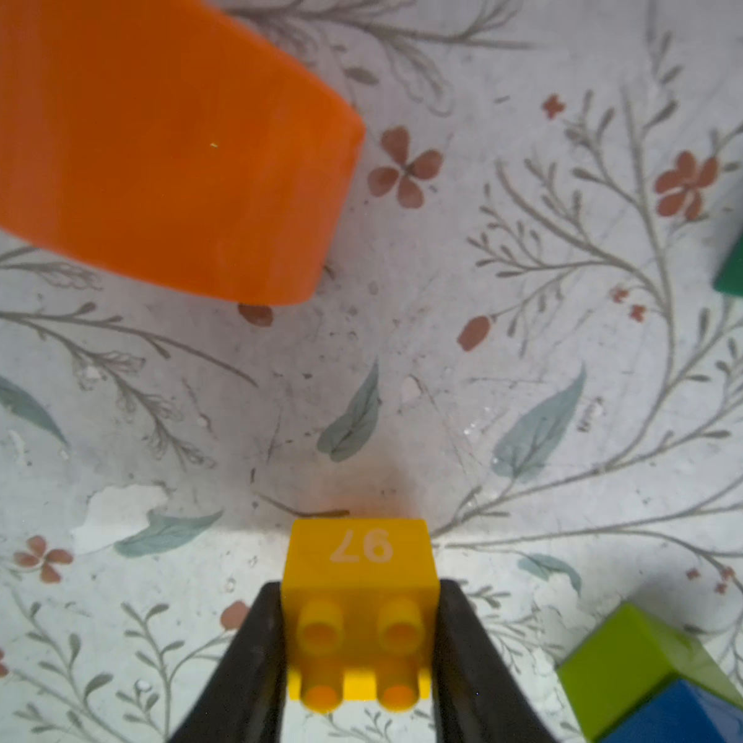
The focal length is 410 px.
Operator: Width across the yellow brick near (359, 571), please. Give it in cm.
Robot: 2.9 cm.
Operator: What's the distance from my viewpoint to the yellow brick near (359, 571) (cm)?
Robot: 8.3 cm.
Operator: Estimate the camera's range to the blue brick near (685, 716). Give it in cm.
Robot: 9.4 cm.
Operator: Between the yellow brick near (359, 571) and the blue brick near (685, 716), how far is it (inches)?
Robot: 3.3 in.
